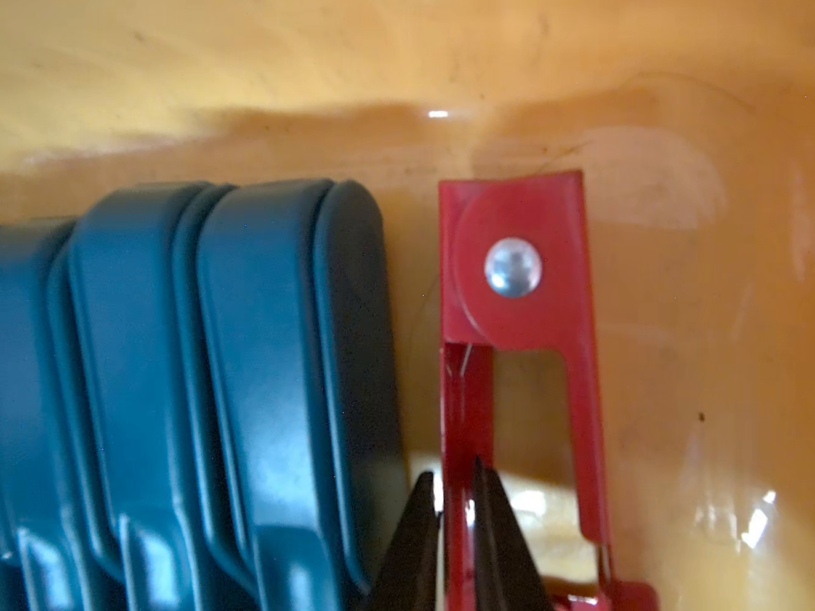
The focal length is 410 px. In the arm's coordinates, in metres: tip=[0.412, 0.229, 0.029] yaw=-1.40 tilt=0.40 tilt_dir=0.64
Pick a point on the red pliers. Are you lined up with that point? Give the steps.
Red pliers: at (519, 272)
Spot straight below the gripper: (469, 493)
Error right in the picture: about 0.012 m
Error up in the picture: about 0.050 m
Picture right, in the arm's axes = (cos(yaw), sin(yaw)) = (cos(-1.40), sin(-1.40)) = (0.170, -0.985)
Picture up, in the arm's axes = (-sin(yaw), cos(yaw)) = (0.985, 0.170)
Move = error right * picture right + error up * picture up = 0.012 * (0.170, -0.985) + 0.050 * (0.985, 0.170) = (0.051, -0.003) m
Goal = tip + move = (0.412, 0.229) + (0.051, -0.003) = (0.463, 0.226) m
Length of the move = sqrt(0.051^2 + (-0.003)^2) = 0.051 m
Lined up (within 0.02 m)? 0.051 >= 0.02, so no
